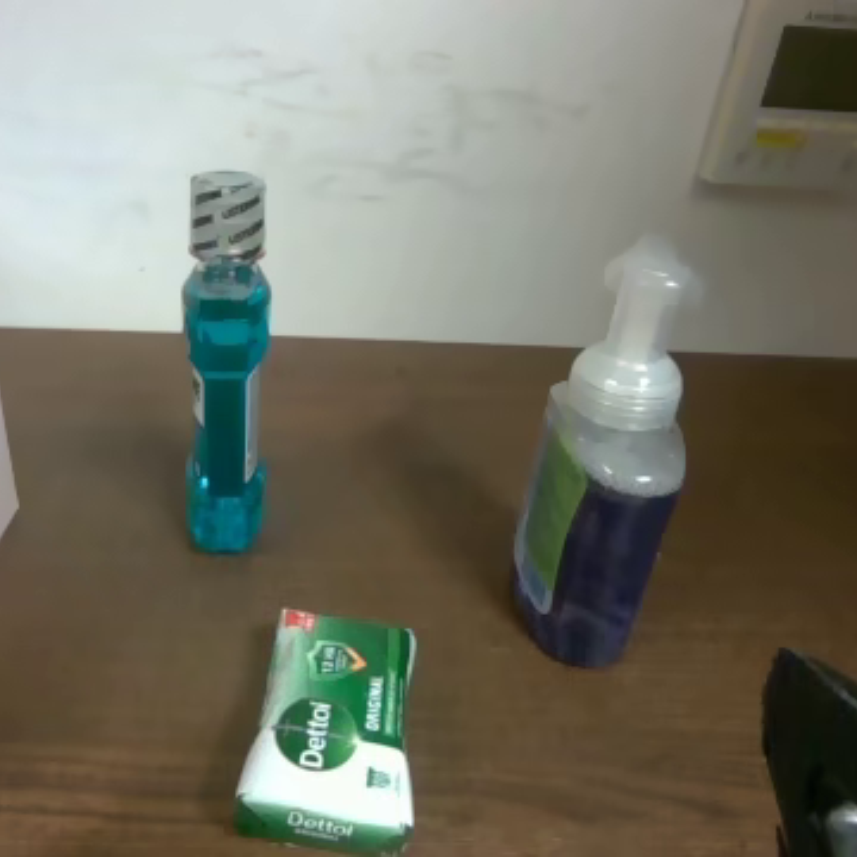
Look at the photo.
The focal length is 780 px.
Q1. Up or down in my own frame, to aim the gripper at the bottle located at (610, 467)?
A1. It's down.

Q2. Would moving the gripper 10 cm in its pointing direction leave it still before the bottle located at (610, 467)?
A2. Yes

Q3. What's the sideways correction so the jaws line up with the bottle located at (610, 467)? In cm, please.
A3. 10.5 cm to the right, more or less.

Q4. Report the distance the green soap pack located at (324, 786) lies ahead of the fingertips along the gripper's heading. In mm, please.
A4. Approx. 102 mm.

